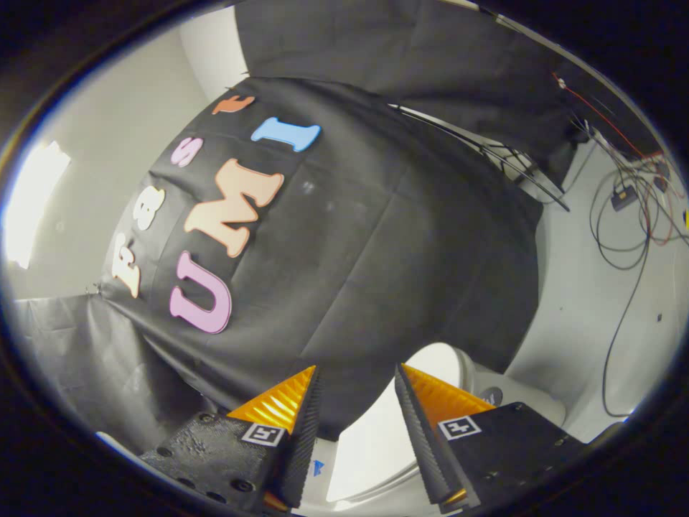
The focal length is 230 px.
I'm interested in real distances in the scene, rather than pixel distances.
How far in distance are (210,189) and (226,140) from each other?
294 mm

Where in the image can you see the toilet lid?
(375,437)

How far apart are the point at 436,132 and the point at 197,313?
1.212m

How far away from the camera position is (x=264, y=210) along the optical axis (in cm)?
72.2

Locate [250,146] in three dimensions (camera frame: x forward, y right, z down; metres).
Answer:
(0.779, -0.389, -0.523)

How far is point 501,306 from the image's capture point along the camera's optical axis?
0.550 metres

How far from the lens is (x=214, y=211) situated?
2.489 feet

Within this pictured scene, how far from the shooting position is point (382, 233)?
634 millimetres

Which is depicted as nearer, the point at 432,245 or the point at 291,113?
the point at 432,245

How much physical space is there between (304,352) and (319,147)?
77.3 centimetres

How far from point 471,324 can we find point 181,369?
1074mm

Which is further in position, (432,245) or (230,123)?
(230,123)

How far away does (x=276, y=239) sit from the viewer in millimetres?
695

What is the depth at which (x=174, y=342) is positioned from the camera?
0.732 m

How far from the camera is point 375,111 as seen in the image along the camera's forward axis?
0.727 m

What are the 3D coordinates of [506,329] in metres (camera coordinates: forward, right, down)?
(0.526, 0.473, 0.238)

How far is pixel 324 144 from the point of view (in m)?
0.720
